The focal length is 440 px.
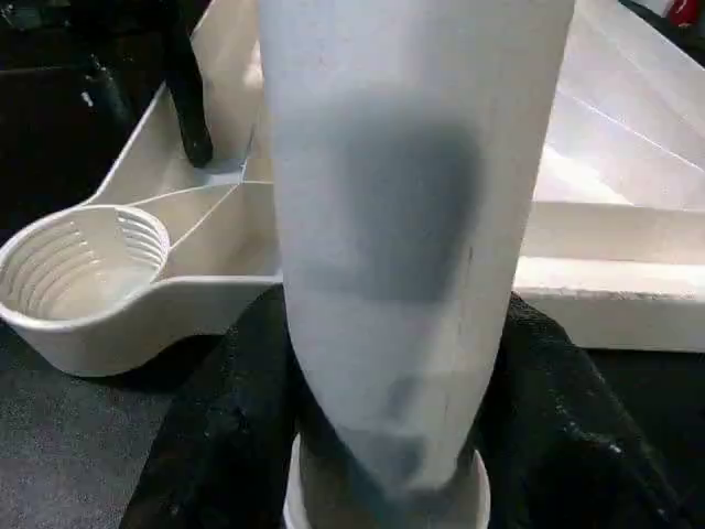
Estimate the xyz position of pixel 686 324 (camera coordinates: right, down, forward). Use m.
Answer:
(0.143, 0.025, 0.187)

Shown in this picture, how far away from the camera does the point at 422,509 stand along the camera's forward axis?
78 millimetres

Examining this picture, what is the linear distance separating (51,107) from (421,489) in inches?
13.69

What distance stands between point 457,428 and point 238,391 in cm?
3.5

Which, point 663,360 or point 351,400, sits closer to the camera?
point 351,400

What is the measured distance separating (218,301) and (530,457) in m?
0.123

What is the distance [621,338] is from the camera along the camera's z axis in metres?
0.193

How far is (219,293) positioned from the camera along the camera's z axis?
0.515 feet

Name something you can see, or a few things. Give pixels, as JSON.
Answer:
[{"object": "empty socket", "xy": [77, 271]}]

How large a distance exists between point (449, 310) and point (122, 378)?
0.519 ft

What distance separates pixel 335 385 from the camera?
0.219ft

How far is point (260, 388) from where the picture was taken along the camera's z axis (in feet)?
0.209

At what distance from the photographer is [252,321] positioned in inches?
2.96

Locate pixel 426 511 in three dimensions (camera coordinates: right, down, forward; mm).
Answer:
(13, 44, 79)

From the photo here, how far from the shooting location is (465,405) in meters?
0.069

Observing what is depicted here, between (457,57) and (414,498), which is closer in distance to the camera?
(457,57)

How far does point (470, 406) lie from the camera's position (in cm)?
7.1

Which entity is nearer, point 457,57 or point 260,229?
point 457,57
